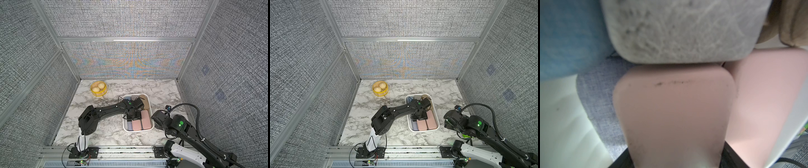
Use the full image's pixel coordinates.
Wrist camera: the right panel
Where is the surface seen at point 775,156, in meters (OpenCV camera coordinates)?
(0.122, 0.081, 0.115)

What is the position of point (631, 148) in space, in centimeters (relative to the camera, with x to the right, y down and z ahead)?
(-2.9, 3.8, 6.1)

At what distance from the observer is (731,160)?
6.3 centimetres

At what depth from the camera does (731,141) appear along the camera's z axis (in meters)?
0.10

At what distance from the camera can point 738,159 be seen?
0.06 meters

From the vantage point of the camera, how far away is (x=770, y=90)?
7.4cm

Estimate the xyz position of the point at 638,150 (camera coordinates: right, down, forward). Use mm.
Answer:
(-25, 40, 61)

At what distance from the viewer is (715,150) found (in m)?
0.07

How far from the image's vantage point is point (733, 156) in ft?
0.21

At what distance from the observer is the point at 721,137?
0.06 meters

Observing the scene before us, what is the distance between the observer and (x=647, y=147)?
0.06 meters

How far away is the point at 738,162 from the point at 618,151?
0.13m

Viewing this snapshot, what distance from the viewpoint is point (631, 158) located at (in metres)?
0.07
